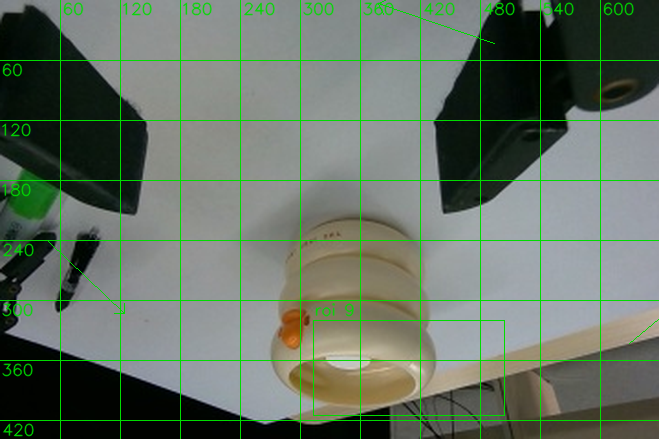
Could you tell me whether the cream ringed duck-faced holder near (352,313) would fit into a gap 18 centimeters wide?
yes
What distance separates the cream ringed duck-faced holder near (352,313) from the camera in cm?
The depth is 22.0 centimeters.
